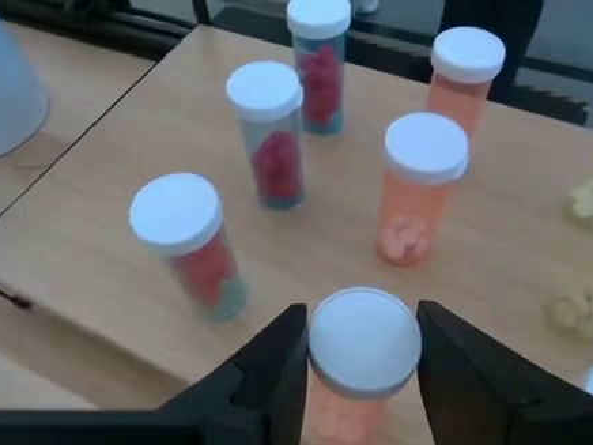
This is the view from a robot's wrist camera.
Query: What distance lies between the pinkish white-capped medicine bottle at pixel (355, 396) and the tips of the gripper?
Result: 21 mm
